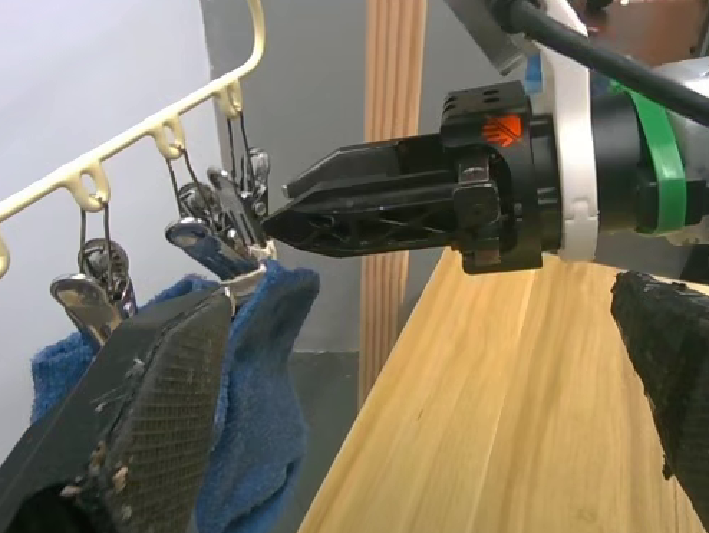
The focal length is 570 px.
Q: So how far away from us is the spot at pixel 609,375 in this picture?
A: 17.9 in
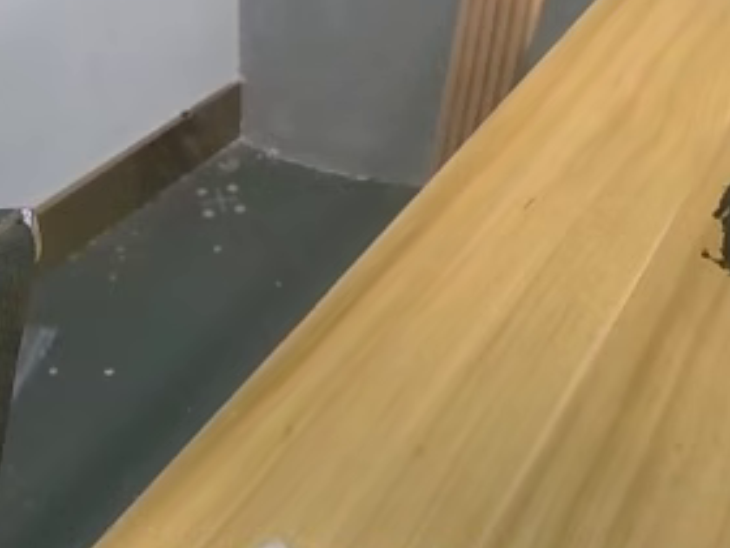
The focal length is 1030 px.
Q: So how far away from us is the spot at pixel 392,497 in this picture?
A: 14.0 in
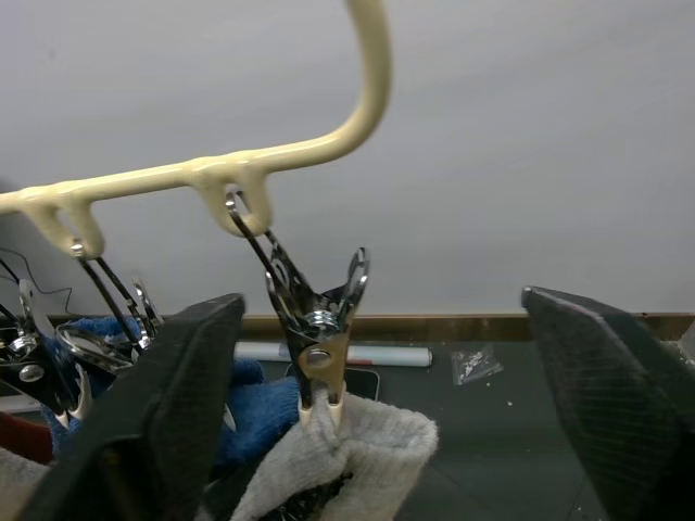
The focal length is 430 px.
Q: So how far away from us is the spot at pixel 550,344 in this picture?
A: 3.7 in
